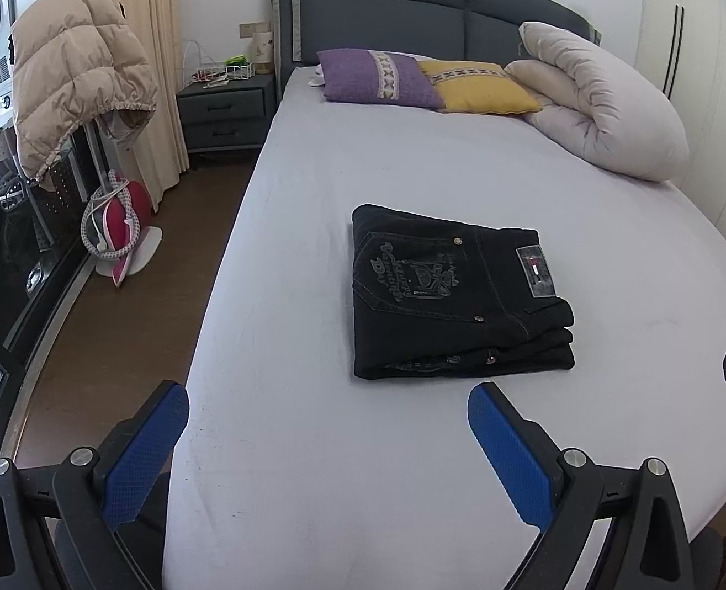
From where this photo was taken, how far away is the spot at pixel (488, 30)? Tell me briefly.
Somewhere near 130cm.
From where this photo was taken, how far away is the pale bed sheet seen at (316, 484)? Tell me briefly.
Somewhere near 24cm.
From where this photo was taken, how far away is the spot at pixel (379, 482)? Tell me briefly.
Somewhere near 24cm.
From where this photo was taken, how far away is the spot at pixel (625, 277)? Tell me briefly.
Somewhere near 46cm.
